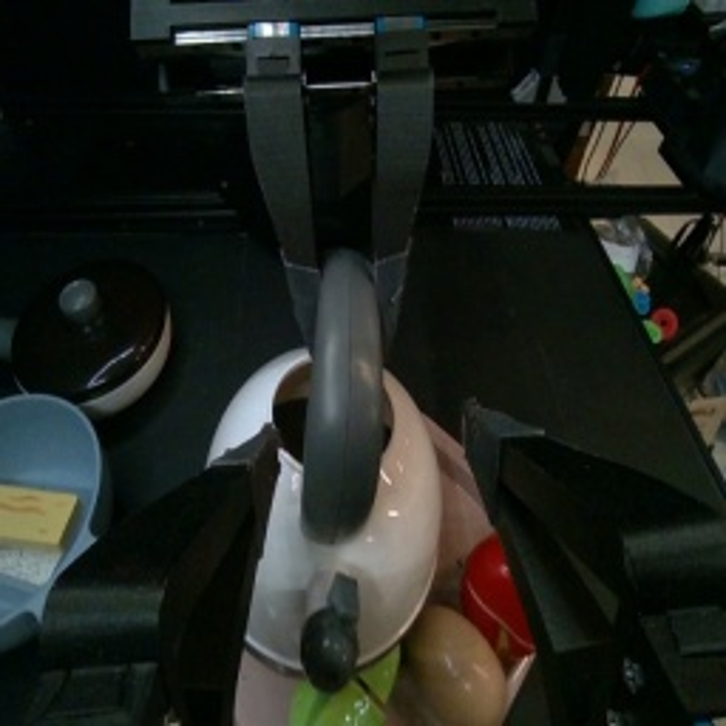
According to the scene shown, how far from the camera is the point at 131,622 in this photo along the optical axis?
0.069 m

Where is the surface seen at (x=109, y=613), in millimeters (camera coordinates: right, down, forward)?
(-40, 29, 69)

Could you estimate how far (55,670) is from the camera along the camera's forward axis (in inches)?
2.68

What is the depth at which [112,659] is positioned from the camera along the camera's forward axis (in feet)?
0.224

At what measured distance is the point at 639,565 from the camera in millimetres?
72

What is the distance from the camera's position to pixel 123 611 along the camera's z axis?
6.9 centimetres

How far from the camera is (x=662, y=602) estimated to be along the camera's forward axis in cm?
7.2

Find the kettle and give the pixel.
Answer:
(341,497)

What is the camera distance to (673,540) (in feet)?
0.241

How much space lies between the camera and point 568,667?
3.93 inches
